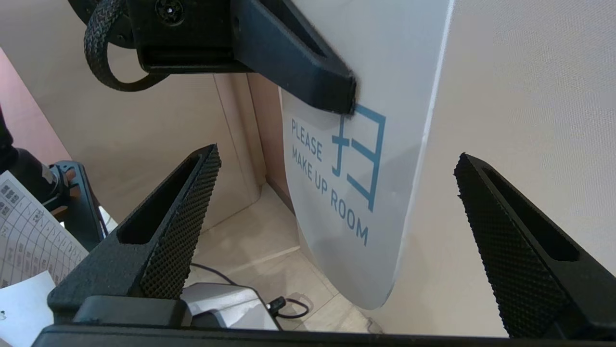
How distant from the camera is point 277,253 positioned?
0.97m

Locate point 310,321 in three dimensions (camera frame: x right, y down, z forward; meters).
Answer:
(0.009, 0.392, 0.836)

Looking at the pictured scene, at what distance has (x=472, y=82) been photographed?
0.845 feet

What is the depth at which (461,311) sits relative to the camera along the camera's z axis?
0.47m

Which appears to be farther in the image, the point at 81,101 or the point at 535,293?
the point at 81,101

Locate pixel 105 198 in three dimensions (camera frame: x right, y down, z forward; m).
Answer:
(-0.505, 0.057, 0.777)

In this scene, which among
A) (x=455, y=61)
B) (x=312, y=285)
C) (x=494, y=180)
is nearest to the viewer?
(x=494, y=180)

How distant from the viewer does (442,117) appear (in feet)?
0.98

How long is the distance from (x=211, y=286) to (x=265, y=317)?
0.15 metres

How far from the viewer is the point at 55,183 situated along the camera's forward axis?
0.47 m

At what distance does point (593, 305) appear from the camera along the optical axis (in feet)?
0.21

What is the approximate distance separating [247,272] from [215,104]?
501 mm

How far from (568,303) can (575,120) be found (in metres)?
0.21

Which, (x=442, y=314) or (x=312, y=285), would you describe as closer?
(x=442, y=314)

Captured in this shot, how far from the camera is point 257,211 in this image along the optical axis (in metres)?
1.07

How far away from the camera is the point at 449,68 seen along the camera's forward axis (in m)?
0.27

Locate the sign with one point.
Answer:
(399,73)

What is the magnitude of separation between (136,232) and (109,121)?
29.25 inches
